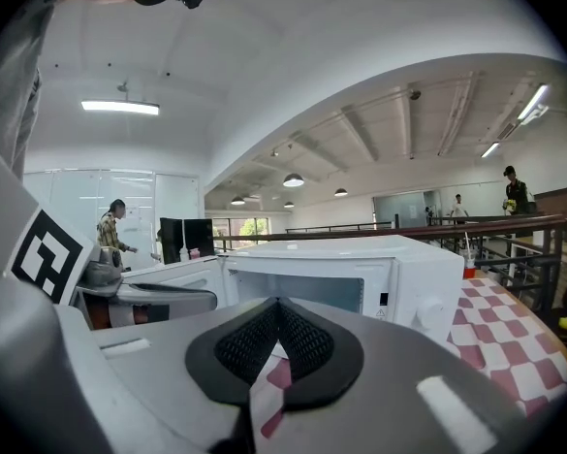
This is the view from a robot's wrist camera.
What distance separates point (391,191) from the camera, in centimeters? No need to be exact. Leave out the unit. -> 418
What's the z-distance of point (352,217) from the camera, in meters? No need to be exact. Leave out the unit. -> 4.80
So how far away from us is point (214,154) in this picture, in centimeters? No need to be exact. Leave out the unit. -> 269
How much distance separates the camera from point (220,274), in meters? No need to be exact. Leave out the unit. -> 0.30
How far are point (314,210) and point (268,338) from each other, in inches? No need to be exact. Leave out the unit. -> 217
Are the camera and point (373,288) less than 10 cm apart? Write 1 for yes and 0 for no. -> 0
